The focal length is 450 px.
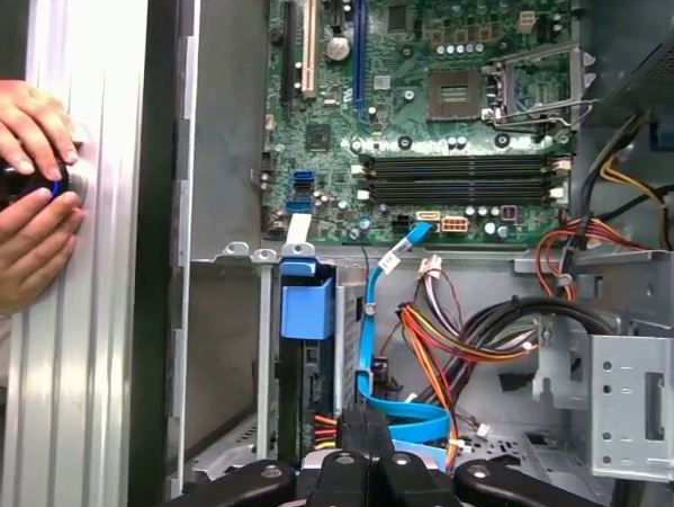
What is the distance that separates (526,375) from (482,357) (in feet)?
0.278

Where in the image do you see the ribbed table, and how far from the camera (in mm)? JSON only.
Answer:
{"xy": [84, 408], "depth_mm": 427}

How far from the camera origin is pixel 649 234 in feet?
1.077

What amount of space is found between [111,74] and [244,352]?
0.303m

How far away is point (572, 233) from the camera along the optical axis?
0.983ft

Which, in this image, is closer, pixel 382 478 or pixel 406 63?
pixel 382 478

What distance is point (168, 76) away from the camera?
0.230 metres

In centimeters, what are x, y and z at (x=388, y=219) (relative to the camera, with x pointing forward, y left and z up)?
(36.0, -4.2, 2.8)

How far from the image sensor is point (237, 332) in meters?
0.348

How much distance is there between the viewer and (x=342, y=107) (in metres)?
0.373

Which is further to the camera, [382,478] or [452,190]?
[452,190]

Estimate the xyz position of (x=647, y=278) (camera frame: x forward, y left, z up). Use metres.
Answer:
(0.212, -0.151, -0.012)

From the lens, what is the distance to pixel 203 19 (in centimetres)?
28.7

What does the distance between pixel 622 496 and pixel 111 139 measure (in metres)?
0.477

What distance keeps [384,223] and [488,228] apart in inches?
3.19

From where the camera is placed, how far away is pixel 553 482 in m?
0.269

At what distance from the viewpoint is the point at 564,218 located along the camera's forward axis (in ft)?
1.056

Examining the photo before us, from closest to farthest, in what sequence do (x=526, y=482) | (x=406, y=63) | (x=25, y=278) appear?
1. (x=526, y=482)
2. (x=406, y=63)
3. (x=25, y=278)
